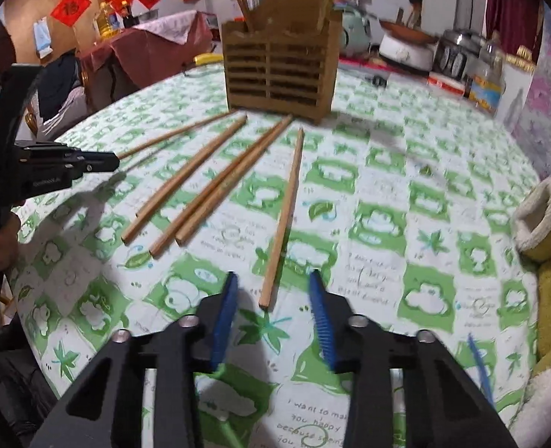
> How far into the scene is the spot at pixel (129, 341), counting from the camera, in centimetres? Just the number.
6.2
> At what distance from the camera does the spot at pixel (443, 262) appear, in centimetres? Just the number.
13.5
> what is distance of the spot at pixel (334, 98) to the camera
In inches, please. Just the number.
13.5
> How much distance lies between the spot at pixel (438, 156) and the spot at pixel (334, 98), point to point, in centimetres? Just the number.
20.2
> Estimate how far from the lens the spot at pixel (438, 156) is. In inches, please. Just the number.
8.9
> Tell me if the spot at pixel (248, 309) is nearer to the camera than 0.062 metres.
No.
